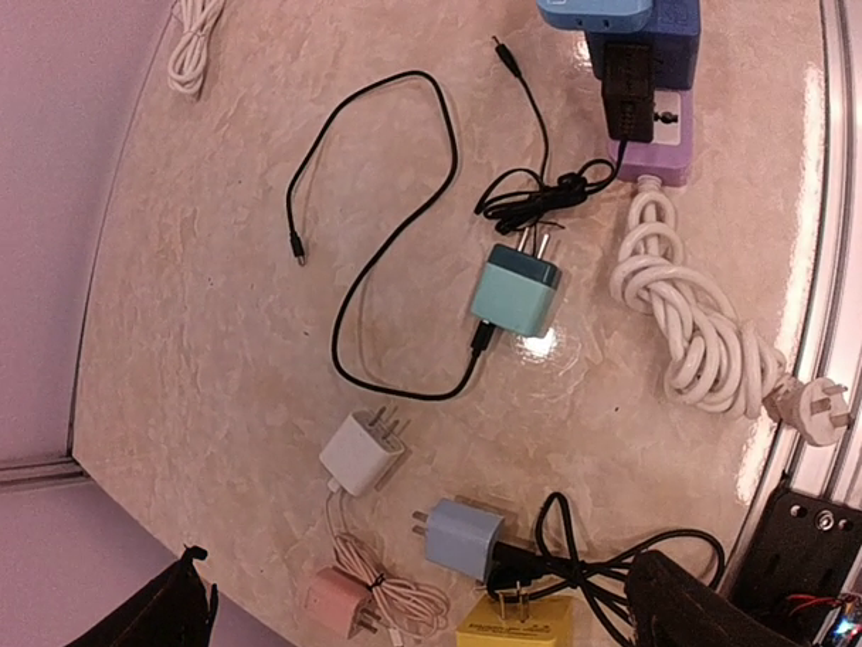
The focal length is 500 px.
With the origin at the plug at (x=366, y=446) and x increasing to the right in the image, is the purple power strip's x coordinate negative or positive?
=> positive
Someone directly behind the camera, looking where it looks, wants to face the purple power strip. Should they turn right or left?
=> right
